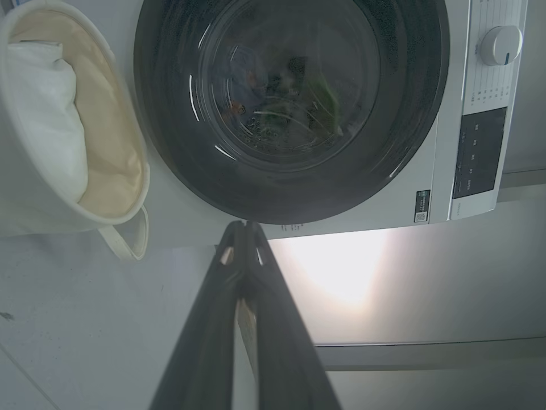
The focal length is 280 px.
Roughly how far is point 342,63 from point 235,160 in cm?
24.2

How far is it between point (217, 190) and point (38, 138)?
0.301 meters

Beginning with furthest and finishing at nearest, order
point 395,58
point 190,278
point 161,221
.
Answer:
point 190,278
point 161,221
point 395,58

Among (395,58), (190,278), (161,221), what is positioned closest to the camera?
(395,58)

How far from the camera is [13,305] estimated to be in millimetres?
426

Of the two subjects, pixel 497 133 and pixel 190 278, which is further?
pixel 190 278

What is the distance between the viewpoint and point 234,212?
20.85 inches

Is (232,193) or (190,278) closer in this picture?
(232,193)

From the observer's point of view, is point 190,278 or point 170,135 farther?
point 190,278

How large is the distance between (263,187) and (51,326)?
480 millimetres

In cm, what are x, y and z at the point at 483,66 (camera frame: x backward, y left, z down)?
(-42.5, -31.4, -20.7)

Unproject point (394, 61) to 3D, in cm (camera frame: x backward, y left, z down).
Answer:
(-42.4, -18.1, -21.5)

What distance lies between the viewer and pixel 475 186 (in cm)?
51.9

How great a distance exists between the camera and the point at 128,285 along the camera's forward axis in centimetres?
73.2

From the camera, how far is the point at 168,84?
442mm

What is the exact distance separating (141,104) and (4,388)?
1.674 ft

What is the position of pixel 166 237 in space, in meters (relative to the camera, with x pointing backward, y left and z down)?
(-0.633, 0.248, 0.075)

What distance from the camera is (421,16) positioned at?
1.238 ft

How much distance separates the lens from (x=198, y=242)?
62.6 cm

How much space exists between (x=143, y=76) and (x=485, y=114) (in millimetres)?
555

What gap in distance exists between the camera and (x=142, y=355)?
30.12 inches

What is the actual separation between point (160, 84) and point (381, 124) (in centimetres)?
36.5

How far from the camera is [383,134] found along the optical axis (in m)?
0.460
